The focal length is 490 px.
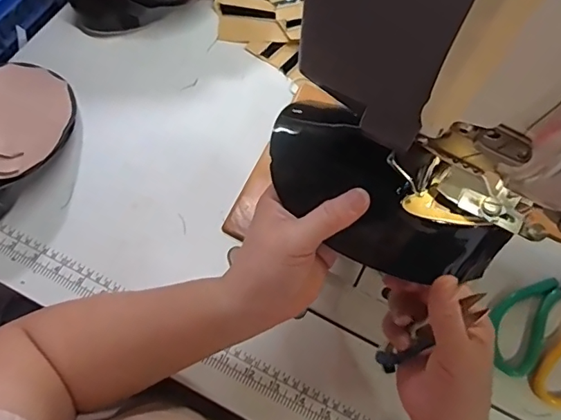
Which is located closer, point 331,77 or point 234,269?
point 331,77

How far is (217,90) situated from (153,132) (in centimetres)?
8.9

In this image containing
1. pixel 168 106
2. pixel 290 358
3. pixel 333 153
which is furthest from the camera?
pixel 168 106

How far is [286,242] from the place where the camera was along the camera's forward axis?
30.9 centimetres

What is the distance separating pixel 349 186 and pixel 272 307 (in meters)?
0.095

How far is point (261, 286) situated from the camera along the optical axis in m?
0.313

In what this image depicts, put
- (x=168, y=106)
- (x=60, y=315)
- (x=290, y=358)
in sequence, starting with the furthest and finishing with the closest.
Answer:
(x=168, y=106)
(x=290, y=358)
(x=60, y=315)

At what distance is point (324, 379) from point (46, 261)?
285mm

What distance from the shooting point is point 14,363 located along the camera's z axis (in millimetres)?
336

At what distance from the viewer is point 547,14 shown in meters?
0.125

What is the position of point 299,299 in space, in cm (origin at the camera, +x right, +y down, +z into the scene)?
(1.3, 6.1, 33.3)

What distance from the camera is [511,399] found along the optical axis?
0.454 metres

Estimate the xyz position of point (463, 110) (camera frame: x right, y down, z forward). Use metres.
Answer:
(0.065, -0.035, 0.172)

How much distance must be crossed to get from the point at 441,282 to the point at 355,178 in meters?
0.085

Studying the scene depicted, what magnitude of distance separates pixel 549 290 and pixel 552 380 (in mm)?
84

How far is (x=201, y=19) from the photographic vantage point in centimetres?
60.0

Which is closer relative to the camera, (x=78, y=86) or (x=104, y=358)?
(x=104, y=358)

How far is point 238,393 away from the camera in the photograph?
432mm

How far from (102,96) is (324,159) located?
1.121 ft

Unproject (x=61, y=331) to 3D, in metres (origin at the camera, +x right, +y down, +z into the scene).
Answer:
(-0.159, 0.088, 0.355)

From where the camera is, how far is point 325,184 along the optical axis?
1.057 ft

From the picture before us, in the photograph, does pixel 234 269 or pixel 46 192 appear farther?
pixel 46 192

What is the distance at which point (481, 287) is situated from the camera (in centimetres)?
47.8
